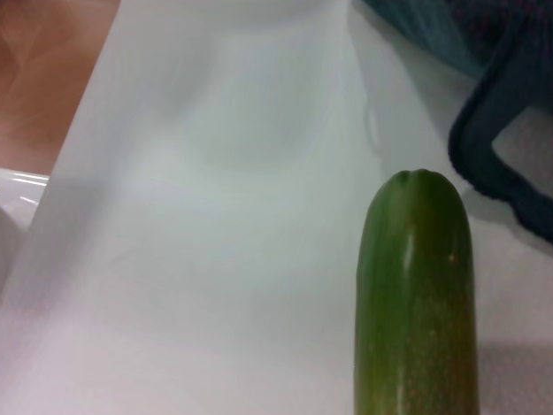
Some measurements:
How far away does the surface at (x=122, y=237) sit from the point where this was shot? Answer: ~21.4 centimeters
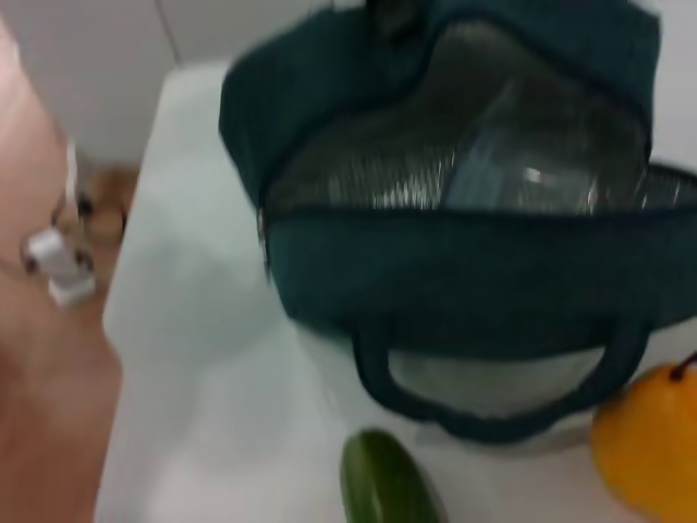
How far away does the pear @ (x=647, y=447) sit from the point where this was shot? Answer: ~29.6 centimeters
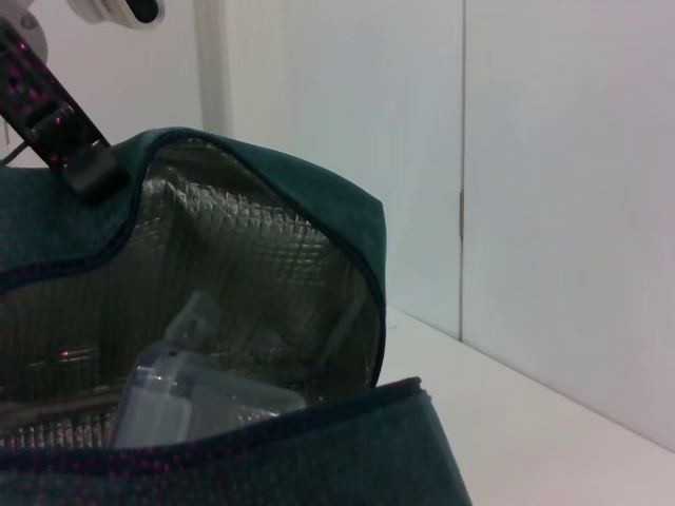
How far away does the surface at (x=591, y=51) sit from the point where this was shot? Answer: ~43.3 centimeters
